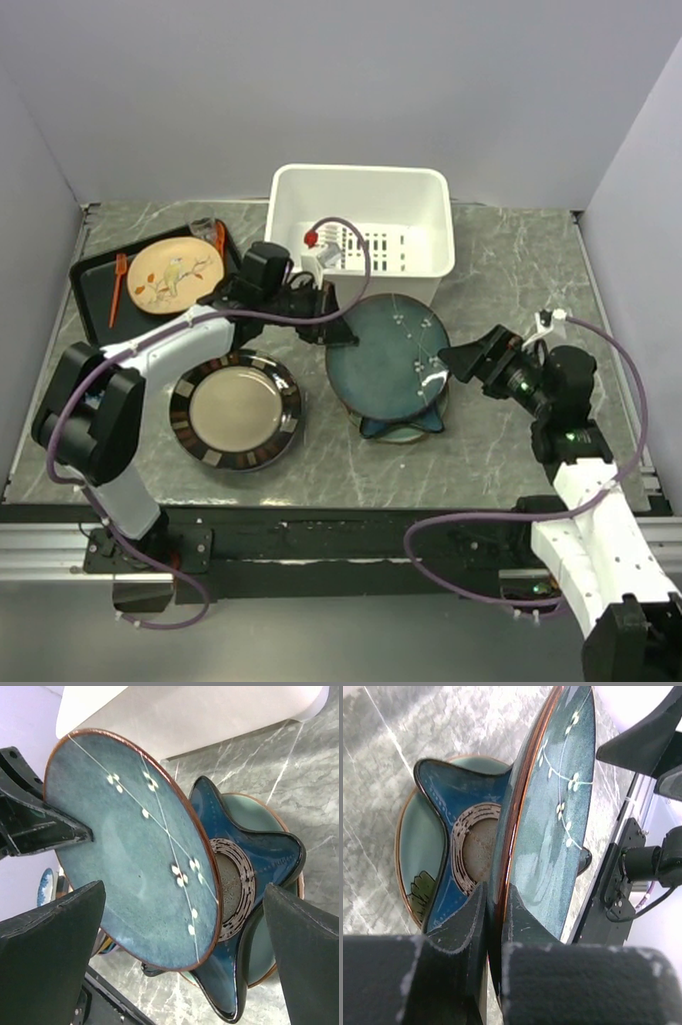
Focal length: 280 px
The Euclidean distance from the gripper fingertips to the navy star-shaped plate near 257,869 is five inches.
